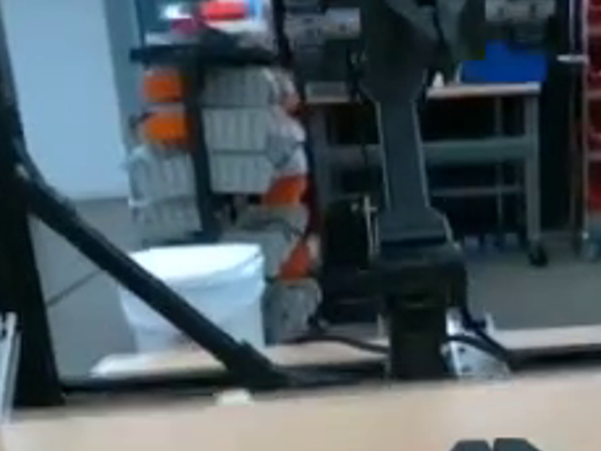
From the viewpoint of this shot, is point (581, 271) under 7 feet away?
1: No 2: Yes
1
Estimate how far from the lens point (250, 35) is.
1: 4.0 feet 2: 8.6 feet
2
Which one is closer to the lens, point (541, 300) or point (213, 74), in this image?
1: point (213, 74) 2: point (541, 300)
1
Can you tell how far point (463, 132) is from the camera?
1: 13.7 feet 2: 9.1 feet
1
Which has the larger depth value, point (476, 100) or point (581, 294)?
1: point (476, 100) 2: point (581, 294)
1
